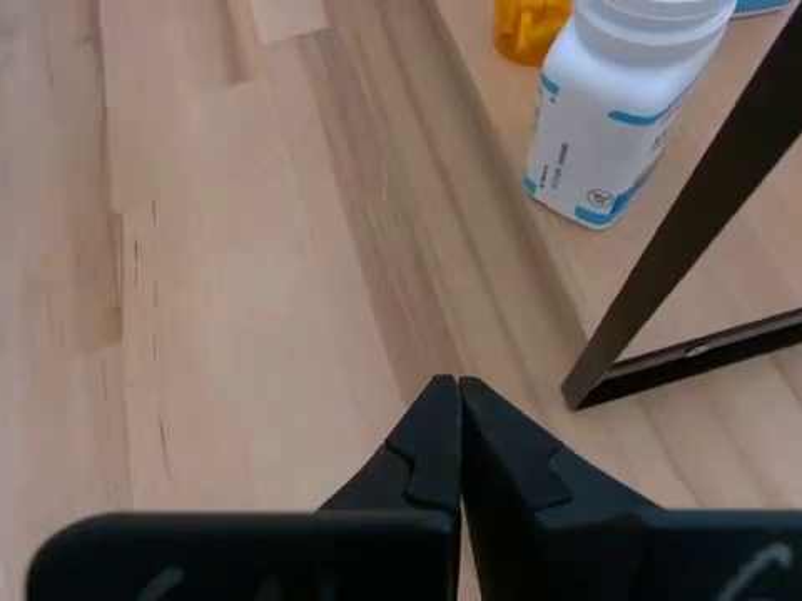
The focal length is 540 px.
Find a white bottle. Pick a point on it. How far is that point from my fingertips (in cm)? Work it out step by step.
Where the fingertips would meet: at (464, 398), depth ~ 10.9 cm
White bottle: at (614, 109), depth ~ 14.3 cm
Ahead = object depth - fingertip depth = 14.3 - 10.9 = 3.4 cm
Right of the fingertips ~ 4.3 cm
Down from the fingertips ~ -7.1 cm
Total distance = sqrt(ahead**2 + right**2 + down**2) = sqrt(3.4**2 + 4.3**2 + (-7.1)**2) = 9.0 cm
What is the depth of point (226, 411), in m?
0.223
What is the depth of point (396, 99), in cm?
28.9
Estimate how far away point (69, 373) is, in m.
0.236
